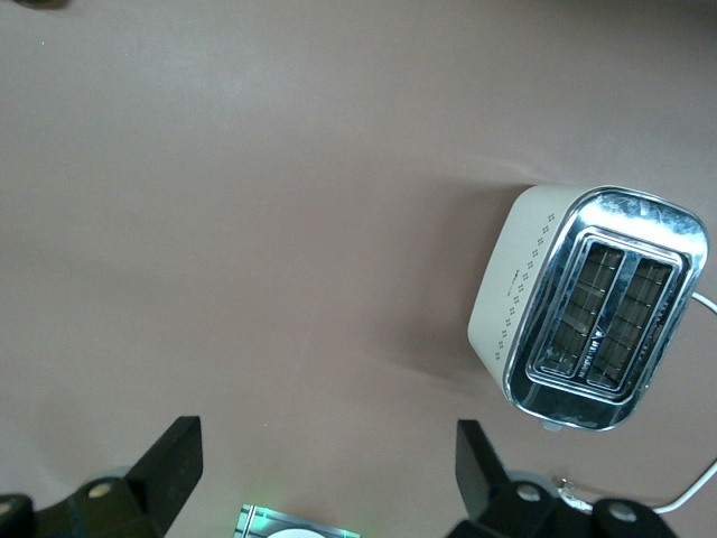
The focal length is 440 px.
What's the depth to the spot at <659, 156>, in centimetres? Around 57.3 cm.
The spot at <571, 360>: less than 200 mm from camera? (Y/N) N.
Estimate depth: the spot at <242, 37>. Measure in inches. Around 21.3 in.
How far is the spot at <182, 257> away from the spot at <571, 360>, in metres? Around 0.502 m.
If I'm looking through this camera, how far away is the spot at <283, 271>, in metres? Around 0.599 m.
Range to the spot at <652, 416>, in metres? Around 0.648 m.
